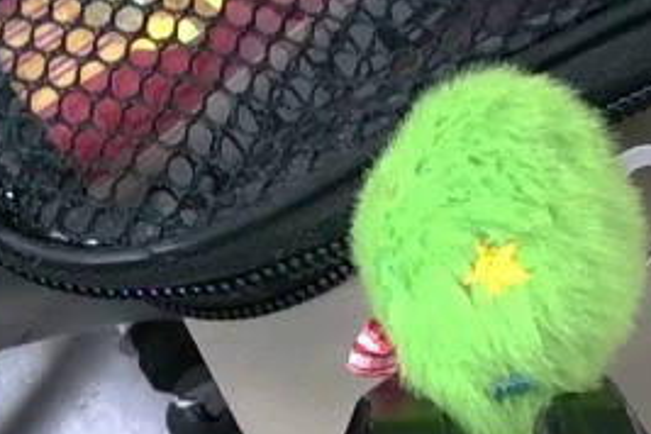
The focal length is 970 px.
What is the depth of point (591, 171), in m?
0.085
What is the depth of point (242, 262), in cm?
12.0
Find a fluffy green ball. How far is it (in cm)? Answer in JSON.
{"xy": [498, 220], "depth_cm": 8.2}
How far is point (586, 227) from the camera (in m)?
0.083
